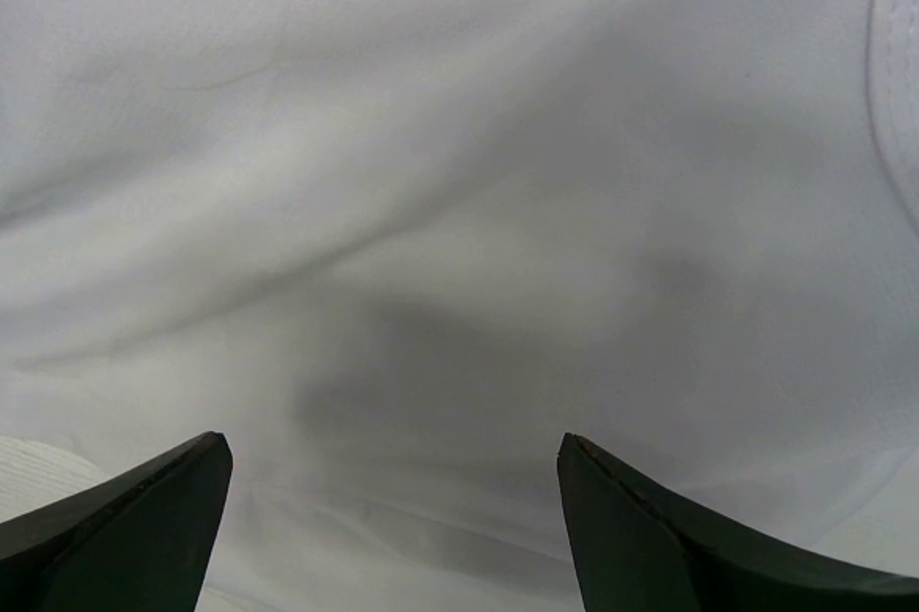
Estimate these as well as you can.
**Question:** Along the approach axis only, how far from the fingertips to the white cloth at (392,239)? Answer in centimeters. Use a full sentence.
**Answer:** Moving straight along its axis, the tool tip reaches the level of the white cloth at (392,239) after 4.4 centimeters.

